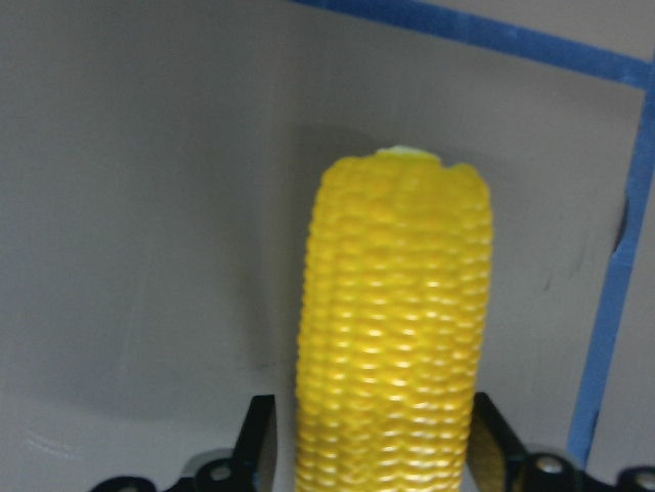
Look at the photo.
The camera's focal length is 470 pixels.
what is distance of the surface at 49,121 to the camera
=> Estimated at 14.5 cm.
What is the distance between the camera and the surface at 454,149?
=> It's about 16.0 cm away.
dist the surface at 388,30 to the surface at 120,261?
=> Close to 11.4 cm.
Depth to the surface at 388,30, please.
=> 15.4 cm or so.
